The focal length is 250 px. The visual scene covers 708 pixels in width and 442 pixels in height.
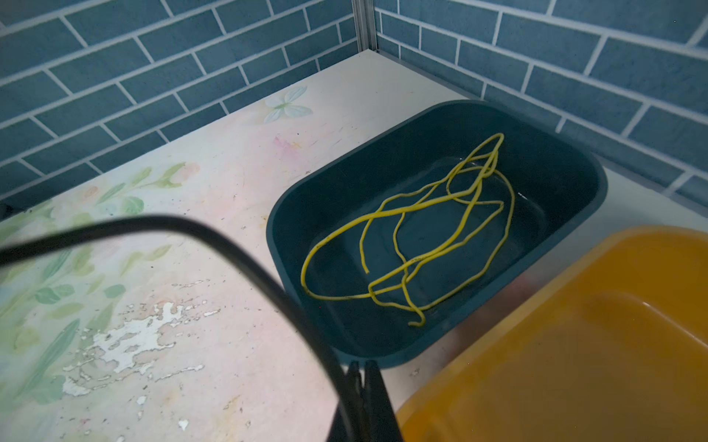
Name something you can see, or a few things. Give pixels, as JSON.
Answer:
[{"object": "black cable", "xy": [153, 223]}]

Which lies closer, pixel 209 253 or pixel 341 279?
pixel 341 279

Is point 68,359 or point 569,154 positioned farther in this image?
point 68,359

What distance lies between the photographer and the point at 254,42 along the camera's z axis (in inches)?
18.40

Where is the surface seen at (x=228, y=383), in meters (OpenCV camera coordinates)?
(-0.108, 0.117, 0.204)

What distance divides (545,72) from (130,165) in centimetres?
62.8

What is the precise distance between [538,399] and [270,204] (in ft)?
1.00

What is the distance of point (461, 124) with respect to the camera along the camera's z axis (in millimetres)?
265

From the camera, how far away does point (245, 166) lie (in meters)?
0.37

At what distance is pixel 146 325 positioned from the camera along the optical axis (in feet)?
0.81

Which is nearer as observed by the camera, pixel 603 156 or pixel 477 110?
pixel 477 110

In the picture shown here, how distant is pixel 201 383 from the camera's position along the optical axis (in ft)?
0.68

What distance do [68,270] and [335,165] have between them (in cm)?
35.8

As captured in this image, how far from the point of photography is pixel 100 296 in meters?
0.27

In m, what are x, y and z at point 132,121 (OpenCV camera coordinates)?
(-0.405, -0.183, 0.443)

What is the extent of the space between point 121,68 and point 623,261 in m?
0.66

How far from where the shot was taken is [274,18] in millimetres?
461

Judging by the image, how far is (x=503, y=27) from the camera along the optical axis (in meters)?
0.32
